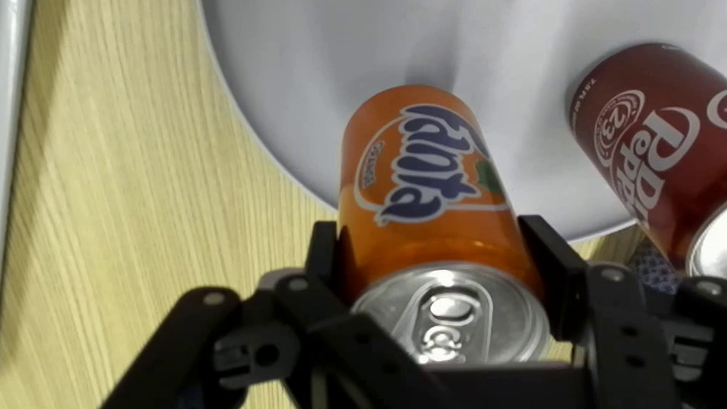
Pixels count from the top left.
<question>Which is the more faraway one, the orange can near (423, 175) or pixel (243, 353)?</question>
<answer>The orange can near (423, 175) is more distant.</answer>
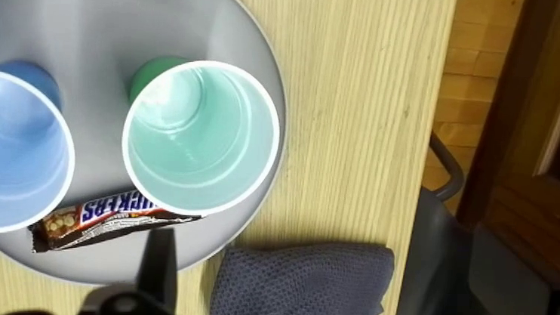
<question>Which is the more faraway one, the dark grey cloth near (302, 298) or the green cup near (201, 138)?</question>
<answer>The dark grey cloth is more distant.</answer>
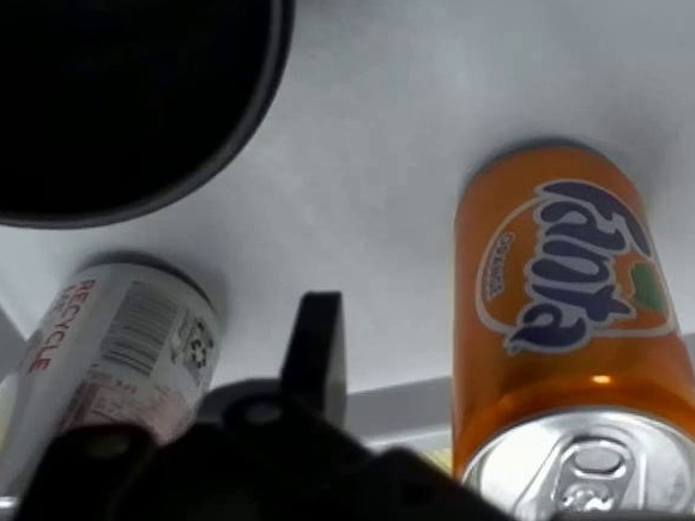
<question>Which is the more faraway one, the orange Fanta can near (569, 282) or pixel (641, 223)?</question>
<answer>Pixel (641, 223) is more distant.</answer>
